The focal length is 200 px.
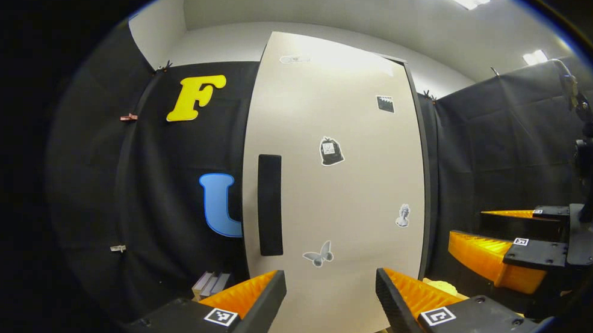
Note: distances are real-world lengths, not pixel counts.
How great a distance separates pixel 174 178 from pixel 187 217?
203mm

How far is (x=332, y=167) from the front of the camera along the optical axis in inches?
13.35

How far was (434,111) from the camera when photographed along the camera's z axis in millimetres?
1143

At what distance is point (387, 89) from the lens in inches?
14.73

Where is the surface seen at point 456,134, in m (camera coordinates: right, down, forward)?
(1.052, -0.282, 0.952)

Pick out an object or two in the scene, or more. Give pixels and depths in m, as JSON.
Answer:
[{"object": "black vertical handle", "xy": [270, 204], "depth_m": 0.319}, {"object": "tall beige cabinet", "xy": [344, 202], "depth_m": 0.329}]

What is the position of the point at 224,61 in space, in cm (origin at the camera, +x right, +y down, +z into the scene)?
(-46.6, -71.6, 94.2)

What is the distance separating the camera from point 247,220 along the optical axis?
0.311 meters

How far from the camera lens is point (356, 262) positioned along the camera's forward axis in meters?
0.308

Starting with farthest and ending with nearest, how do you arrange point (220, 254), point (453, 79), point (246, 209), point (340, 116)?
point (453, 79)
point (220, 254)
point (340, 116)
point (246, 209)

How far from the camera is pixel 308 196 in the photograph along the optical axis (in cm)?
32.8

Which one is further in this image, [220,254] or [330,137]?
[220,254]

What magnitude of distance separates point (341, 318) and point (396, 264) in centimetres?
19.2

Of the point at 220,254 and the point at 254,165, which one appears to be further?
the point at 220,254

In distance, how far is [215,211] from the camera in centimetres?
73.9

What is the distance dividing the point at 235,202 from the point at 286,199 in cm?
50.5

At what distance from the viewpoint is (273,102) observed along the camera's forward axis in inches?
13.98

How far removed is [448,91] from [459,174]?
1137 mm
